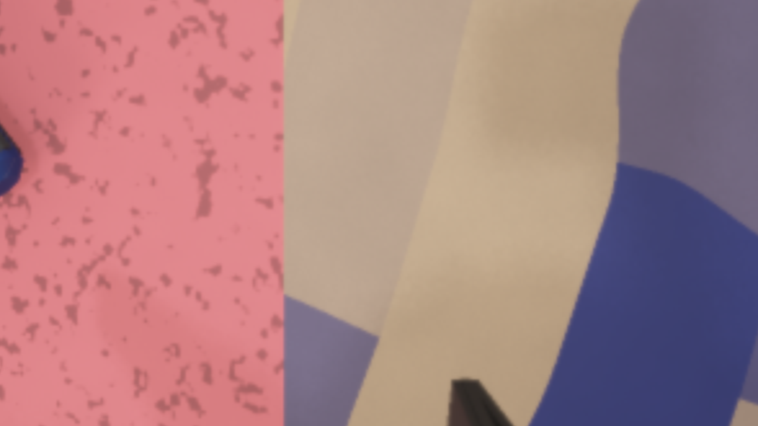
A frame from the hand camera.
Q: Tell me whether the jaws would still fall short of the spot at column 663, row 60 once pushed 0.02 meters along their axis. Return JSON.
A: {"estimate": true}
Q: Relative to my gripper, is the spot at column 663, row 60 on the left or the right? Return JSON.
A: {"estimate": "right"}
